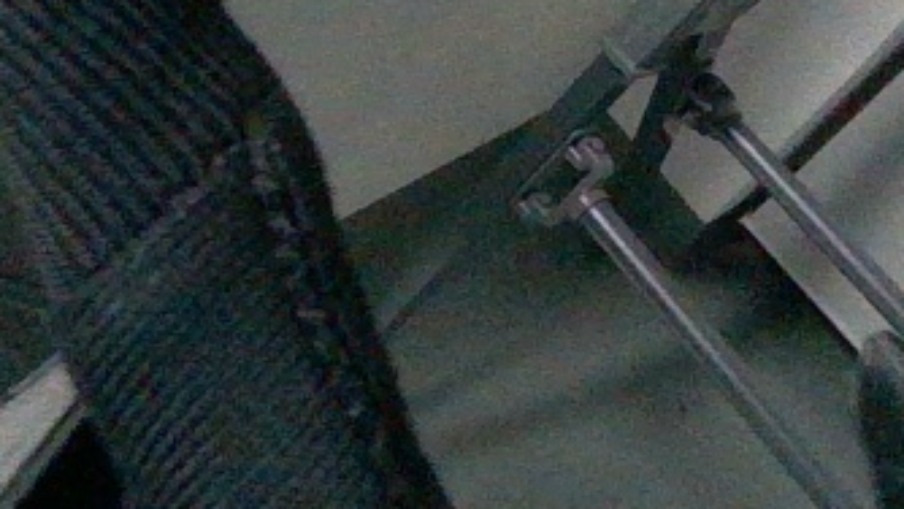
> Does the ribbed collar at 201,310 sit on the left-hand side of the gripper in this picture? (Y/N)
Y
